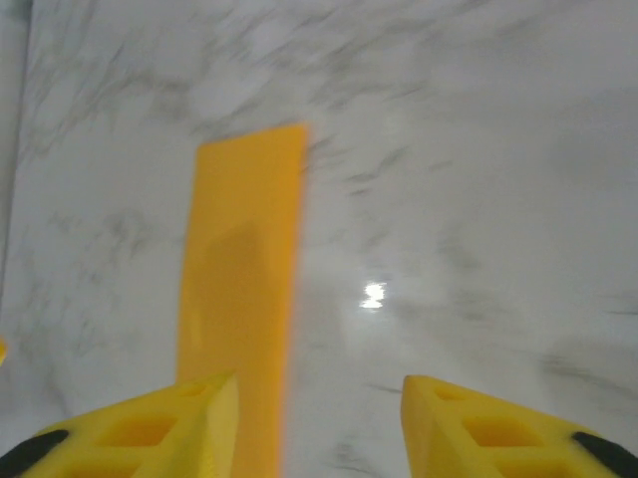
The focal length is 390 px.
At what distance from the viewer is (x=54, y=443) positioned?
0.197 feet

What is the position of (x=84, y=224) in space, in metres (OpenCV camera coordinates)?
(-0.221, -0.017, 0.368)

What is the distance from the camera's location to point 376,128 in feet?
0.579

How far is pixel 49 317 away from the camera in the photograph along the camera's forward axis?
0.404m

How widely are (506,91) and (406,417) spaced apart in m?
0.121

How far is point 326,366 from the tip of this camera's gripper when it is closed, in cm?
9.3

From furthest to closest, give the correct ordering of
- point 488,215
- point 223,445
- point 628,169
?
point 488,215
point 628,169
point 223,445

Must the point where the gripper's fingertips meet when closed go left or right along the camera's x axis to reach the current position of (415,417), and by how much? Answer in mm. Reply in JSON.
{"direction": "right", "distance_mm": 19}

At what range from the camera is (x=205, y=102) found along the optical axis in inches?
10.26

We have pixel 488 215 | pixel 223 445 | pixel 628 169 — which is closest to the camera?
pixel 223 445

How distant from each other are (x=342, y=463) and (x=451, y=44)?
185 millimetres

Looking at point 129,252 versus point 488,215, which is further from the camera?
point 129,252

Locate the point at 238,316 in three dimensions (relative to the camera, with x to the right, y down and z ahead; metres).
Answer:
(-0.045, 0.042, 0.223)

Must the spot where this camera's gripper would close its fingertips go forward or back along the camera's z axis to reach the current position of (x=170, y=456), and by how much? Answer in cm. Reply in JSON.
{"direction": "back", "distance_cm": 3.6}

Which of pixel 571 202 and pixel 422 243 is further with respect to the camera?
pixel 422 243

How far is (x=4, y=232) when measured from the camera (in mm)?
549

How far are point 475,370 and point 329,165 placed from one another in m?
0.110

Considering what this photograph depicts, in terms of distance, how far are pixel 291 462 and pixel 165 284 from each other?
147 millimetres

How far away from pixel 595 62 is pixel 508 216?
0.183 ft

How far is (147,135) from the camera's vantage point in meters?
0.307

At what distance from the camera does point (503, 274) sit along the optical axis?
0.139m

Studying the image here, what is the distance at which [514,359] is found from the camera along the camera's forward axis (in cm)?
13.4

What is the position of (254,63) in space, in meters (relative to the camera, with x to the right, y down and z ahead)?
(-0.038, -0.107, 0.233)

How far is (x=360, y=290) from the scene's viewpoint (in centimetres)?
17.5

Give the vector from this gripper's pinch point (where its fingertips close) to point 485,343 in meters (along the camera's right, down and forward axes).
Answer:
(0.060, 0.000, 0.047)

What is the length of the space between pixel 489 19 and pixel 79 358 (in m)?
0.396
